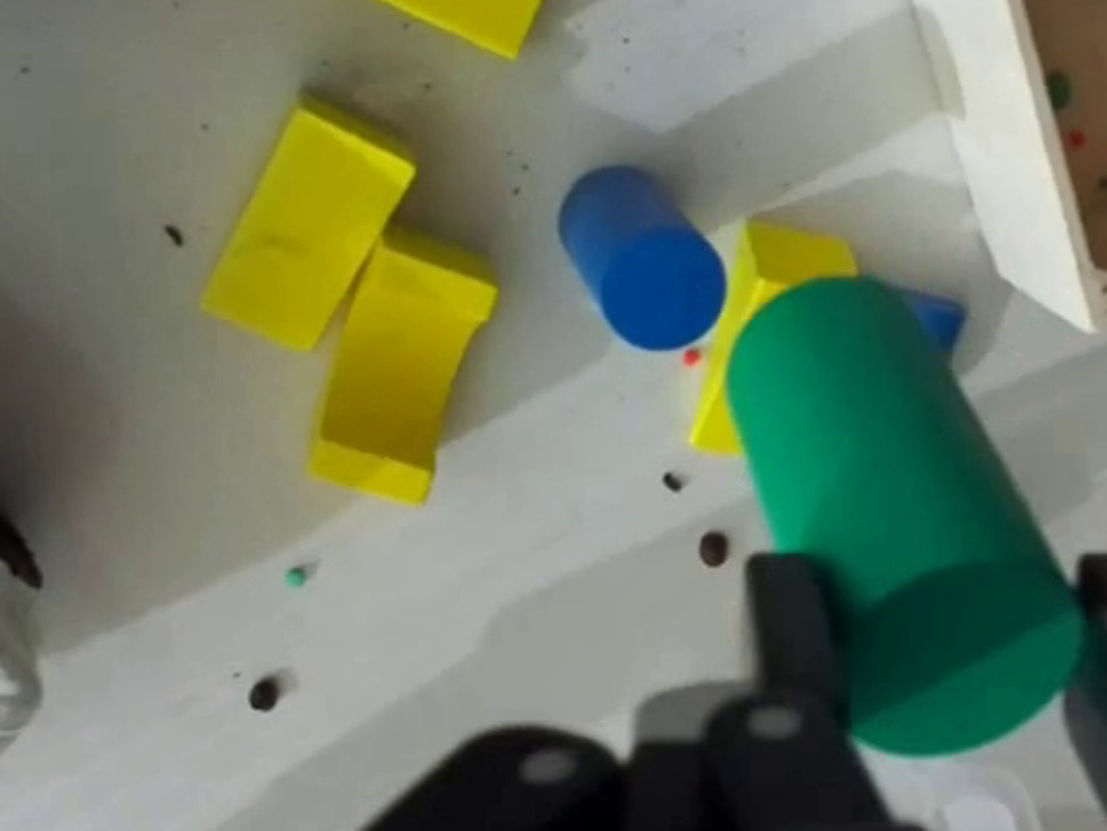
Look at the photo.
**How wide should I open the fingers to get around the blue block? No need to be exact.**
About 3 centimetres

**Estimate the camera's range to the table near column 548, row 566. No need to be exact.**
About 43 centimetres

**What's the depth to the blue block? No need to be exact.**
About 34 centimetres

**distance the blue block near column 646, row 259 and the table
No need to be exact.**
About 12 centimetres

